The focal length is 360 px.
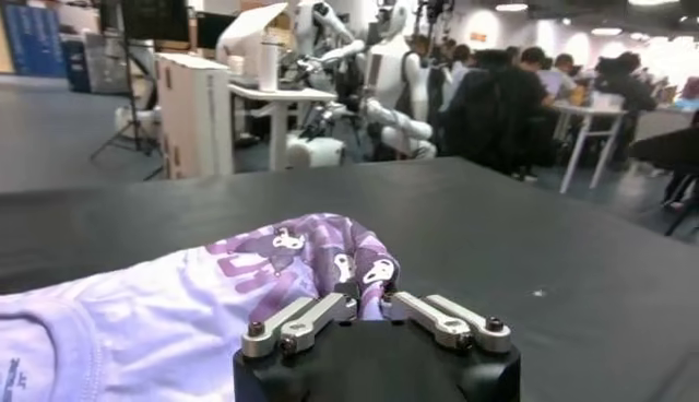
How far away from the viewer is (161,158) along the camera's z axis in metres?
2.878

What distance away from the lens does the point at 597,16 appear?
424.0 cm

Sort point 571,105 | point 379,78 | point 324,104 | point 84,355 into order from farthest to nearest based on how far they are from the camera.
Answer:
point 571,105, point 324,104, point 379,78, point 84,355

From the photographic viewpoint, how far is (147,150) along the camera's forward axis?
9.921 ft

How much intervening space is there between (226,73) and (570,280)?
1.080 m

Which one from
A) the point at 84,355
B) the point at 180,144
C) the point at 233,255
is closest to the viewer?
the point at 84,355

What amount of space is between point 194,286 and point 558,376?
0.257 metres

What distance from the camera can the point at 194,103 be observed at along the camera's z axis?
3.583ft

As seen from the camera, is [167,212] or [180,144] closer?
[167,212]

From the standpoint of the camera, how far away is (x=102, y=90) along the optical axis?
16.622 ft

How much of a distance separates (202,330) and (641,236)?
551 mm

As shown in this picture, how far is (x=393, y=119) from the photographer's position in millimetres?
1718

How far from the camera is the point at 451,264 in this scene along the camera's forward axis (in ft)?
1.208

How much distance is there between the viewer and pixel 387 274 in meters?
0.250

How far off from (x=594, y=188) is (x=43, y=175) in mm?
4275

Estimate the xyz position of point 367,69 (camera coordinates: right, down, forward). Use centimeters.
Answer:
(10.3, -77.0, 202.4)

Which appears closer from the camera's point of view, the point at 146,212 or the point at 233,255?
the point at 233,255

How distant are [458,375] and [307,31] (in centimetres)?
289.1

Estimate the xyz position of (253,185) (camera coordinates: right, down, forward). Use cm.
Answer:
(-13.3, -3.0, 50.2)

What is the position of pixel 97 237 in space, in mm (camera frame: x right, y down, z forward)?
(-242, 30, 343)

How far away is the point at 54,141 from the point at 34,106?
158.1cm

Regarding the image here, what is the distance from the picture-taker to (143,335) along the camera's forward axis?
212 mm

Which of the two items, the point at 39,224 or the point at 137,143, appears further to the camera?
the point at 137,143
